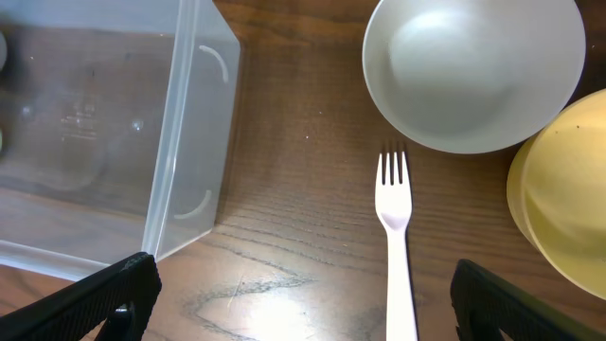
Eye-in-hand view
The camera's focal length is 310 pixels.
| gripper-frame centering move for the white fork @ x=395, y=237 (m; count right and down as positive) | 0.068, 0.067 |
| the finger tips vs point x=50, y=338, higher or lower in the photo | higher |
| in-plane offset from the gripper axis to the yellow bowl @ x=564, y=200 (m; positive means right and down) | 0.178, 0.033 |
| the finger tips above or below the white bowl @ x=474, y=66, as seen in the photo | below |
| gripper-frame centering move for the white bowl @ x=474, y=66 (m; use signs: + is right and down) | 0.124, -0.047 |
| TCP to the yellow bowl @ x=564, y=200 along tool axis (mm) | 108 |
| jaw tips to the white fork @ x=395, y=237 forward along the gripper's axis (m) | 0.111 |
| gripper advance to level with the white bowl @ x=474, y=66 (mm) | 157 |
